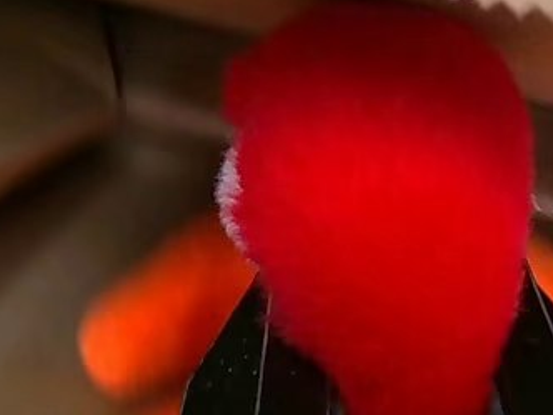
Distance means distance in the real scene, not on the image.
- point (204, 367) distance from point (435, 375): 2cm
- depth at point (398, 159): 6cm
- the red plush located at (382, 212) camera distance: 6cm
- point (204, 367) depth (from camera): 7cm
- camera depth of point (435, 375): 6cm
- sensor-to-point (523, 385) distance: 6cm
